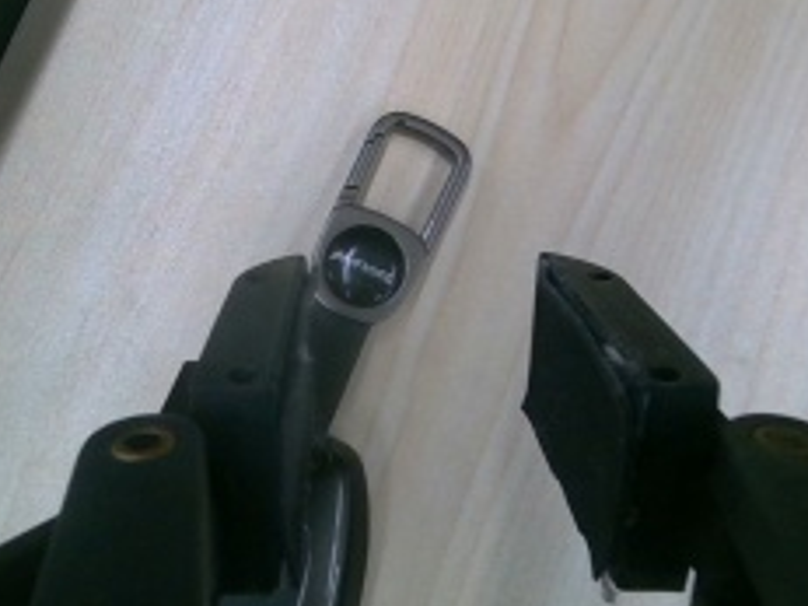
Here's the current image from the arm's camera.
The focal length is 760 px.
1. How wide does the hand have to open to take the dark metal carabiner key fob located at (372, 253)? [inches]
0.8in
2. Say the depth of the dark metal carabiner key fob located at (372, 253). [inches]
5.8in
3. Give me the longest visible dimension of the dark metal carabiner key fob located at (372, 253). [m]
0.043m
